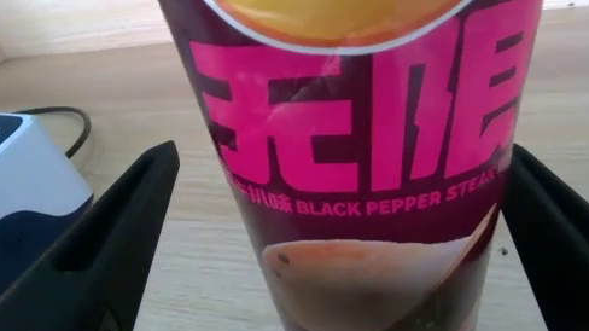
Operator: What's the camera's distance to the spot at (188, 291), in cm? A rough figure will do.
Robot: ~19 cm
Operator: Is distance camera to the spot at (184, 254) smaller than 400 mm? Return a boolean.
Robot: True
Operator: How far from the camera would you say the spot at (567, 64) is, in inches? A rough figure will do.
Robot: ~11 in
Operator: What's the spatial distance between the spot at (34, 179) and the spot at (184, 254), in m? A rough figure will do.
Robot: ~0.10 m
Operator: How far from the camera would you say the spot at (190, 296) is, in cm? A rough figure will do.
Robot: ~19 cm
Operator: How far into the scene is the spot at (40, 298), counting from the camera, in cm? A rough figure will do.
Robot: ~7 cm
